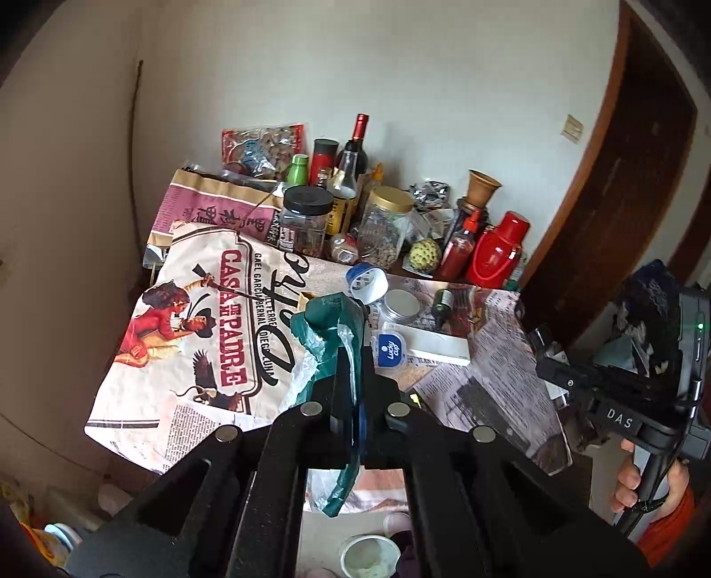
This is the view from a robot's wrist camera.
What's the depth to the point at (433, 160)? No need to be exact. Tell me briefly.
I'd say 699 mm.
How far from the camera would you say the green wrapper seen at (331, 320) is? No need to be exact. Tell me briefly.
I'd say 124 mm.
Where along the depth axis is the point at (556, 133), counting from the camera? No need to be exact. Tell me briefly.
The camera is 588 mm from the point at (556, 133).
